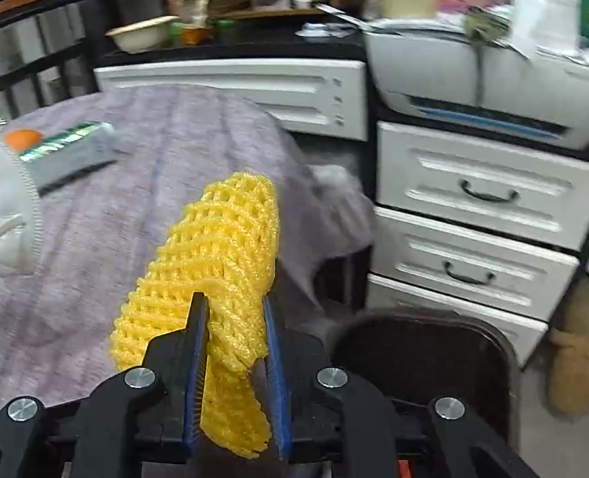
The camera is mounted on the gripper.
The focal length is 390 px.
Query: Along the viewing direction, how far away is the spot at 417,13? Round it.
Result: Around 54 cm.
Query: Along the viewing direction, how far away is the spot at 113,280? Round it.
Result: Around 24 cm.
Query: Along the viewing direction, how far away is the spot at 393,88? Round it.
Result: Around 59 cm.
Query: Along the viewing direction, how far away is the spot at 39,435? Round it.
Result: Around 6 cm.
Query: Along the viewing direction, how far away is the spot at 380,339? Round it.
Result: Around 42 cm.
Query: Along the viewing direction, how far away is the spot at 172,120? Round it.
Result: Around 47 cm.
